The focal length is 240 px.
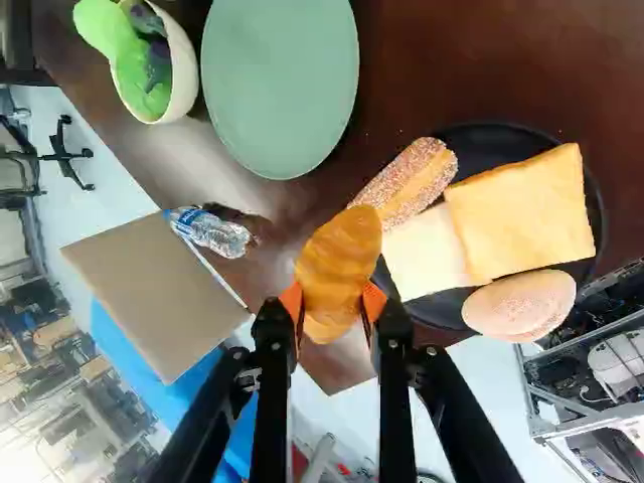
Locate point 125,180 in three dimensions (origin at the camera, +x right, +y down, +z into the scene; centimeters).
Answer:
(-161.0, -55.8, 185.8)

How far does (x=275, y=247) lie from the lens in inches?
17.36

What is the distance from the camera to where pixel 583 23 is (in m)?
0.196

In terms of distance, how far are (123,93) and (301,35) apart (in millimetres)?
287

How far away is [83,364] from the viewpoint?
162.57 inches

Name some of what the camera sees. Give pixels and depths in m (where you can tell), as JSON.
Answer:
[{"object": "bowl", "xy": [185, 76], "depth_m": 0.347}, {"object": "croissant", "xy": [340, 263]}, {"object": "empty green plate", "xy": [280, 85], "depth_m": 0.328}, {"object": "seeded roll", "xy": [414, 181], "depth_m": 0.240}, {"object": "black plate", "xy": [493, 139], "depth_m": 0.246}, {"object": "round bun", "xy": [521, 305], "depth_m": 0.243}]

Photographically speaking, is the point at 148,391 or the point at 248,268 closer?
the point at 248,268

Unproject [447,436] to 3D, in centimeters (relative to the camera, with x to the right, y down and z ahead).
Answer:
(4.8, 7.7, 10.1)

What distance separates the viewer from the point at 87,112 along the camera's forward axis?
53.9 centimetres

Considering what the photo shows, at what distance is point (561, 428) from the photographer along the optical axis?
52.9 centimetres

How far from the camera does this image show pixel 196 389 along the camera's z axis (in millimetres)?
1734

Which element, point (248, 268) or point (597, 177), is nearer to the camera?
point (597, 177)

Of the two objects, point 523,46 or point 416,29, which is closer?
point 523,46

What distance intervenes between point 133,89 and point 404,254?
0.444m

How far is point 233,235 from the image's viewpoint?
0.425m

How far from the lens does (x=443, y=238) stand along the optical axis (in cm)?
28.6

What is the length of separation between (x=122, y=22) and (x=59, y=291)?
18.756ft

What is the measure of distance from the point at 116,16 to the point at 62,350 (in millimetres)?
6203
